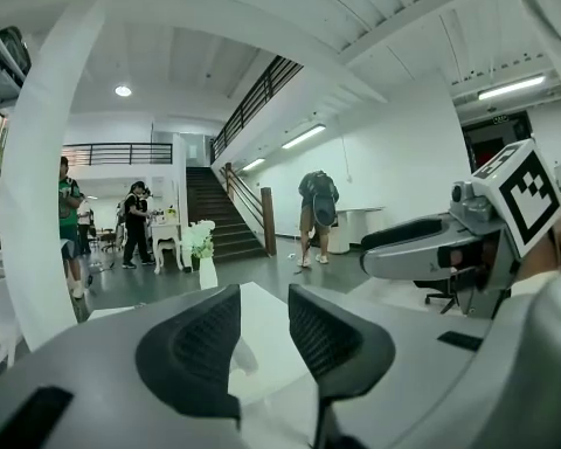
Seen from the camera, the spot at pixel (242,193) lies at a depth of 4.1 m.
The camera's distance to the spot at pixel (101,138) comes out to 3.7 m.
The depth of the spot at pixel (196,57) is 2.9 m.
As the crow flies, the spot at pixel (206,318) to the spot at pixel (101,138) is 7.4 m.
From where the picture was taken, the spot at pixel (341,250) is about 3.1 m away.
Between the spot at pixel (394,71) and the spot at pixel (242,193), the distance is 3.8 m.
